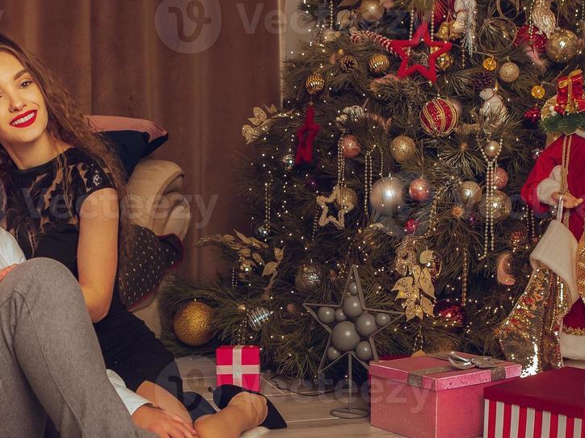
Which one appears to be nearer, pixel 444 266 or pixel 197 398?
pixel 197 398

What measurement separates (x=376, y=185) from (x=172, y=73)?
3.90 feet

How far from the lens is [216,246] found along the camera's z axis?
335 cm

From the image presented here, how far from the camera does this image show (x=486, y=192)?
249 centimetres

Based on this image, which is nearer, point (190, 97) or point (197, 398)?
point (197, 398)

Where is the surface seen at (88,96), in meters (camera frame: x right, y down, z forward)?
(-0.76, -0.46, 3.11)

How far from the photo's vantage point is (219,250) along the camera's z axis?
3321 millimetres

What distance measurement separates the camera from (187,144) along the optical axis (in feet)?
10.9

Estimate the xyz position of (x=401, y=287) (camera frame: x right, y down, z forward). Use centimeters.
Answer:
(31, 20, 246)

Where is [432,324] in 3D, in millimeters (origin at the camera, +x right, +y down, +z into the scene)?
(409, 310, 2485)

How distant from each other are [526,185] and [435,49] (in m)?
0.48

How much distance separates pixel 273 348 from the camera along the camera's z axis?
8.38 ft

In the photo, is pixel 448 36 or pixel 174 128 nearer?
pixel 448 36

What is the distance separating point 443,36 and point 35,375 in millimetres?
1734

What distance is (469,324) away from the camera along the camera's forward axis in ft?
8.41

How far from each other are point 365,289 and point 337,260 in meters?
0.24

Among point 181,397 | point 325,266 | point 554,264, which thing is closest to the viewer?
point 181,397

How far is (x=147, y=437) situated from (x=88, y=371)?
0.16 m

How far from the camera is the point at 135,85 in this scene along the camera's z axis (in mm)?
3210

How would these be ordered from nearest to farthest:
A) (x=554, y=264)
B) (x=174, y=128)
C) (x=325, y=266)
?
(x=554, y=264)
(x=325, y=266)
(x=174, y=128)

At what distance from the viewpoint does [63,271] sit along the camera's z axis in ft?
4.25

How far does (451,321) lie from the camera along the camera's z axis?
2.52 m

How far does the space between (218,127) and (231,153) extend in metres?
0.12
